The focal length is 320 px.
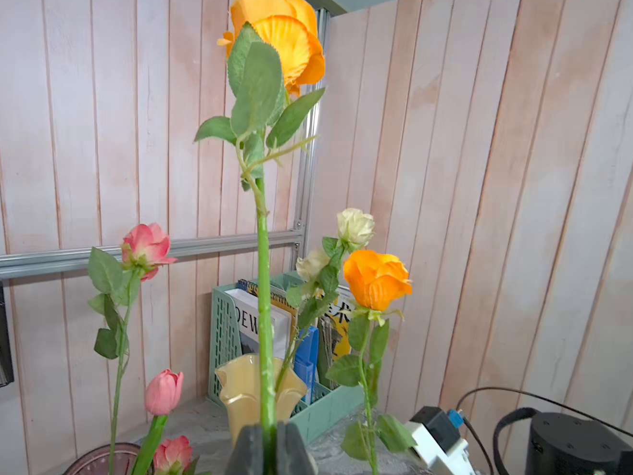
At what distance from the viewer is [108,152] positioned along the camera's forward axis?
551 millimetres

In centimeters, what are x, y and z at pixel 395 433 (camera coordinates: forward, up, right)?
(29.1, -16.2, 6.7)

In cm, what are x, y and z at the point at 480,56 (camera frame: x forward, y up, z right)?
(72.2, 33.9, 31.9)

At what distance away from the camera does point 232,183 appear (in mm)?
782

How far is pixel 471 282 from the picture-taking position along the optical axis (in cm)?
75.1

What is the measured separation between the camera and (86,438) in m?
0.573

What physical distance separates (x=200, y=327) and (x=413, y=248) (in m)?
0.551

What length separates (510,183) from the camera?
2.318 feet

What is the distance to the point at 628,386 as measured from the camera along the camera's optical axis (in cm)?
62.8

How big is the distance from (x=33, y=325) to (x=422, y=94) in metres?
0.896

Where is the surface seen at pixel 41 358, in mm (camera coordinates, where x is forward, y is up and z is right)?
(500, -201, -489)

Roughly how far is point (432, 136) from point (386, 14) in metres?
0.300

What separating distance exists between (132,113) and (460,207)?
69.7cm

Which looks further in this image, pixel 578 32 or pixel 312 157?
pixel 312 157

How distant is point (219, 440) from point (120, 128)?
2.019 feet

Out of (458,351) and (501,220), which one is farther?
(458,351)

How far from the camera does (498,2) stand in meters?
0.702

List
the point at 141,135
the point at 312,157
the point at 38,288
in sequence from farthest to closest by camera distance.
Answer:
1. the point at 312,157
2. the point at 141,135
3. the point at 38,288

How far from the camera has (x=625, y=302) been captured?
0.625 m

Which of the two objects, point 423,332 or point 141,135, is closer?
point 141,135

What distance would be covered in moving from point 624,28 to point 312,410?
2.685 feet

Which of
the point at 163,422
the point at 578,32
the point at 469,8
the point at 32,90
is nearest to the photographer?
the point at 163,422

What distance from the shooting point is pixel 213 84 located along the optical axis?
0.706m
